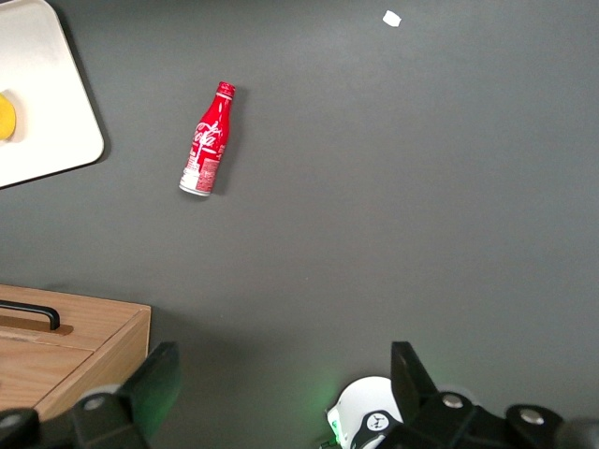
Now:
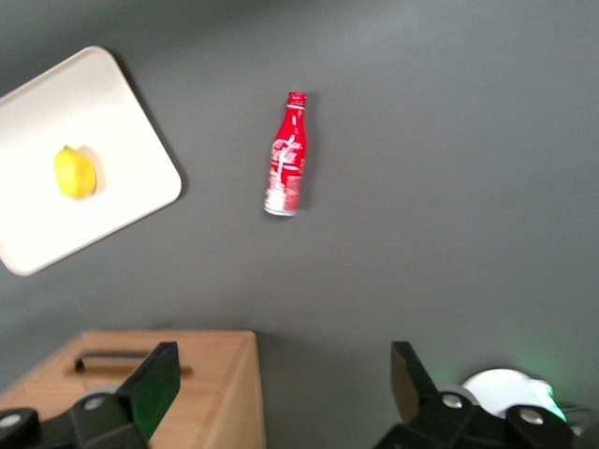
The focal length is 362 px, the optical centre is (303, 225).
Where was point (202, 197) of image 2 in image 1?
[122, 164]
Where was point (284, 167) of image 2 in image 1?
[202, 149]
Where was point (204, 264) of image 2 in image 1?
[112, 230]
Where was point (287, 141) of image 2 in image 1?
[210, 126]
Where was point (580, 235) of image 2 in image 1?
[463, 262]
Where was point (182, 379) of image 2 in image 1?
[59, 335]
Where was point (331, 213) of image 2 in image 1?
[244, 202]
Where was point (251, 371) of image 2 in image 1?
[137, 343]
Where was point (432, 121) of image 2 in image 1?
[347, 134]
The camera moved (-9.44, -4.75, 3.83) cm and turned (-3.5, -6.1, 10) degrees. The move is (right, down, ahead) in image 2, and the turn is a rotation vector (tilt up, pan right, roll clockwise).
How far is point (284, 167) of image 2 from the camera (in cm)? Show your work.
Same point in image 1: (202, 149)
Lens distortion: small
Corrected for the turn = (202, 149) rotated by (3.5, 6.1, -10) degrees = (228, 143)
Shift in x = 228 - 284 = -56 px
Pixels from centre = 228 - 303 = -75 px
Depth = (focal length * move right - pixels from centre * move ahead) / shift = (362 * (-9.44) - (-75) * 3.83) / (-56) = (-3417.28 - (-287.25)) / (-56) = -3130.03 / (-56) = 55.9 cm
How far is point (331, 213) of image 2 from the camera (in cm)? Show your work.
Same point in image 1: (244, 202)
Lens distortion: small
Corrected for the turn = (244, 202) rotated by (3.5, 6.1, -10) degrees = (278, 187)
Shift in x = 278 - 331 = -53 px
Pixels from centre = 278 - 303 = -25 px
Depth = (focal length * move right - pixels from centre * move ahead) / shift = (362 * (-9.44) - (-25) * 3.83) / (-53) = (-3417.28 - (-95.75)) / (-53) = -3321.53 / (-53) = 62.7 cm
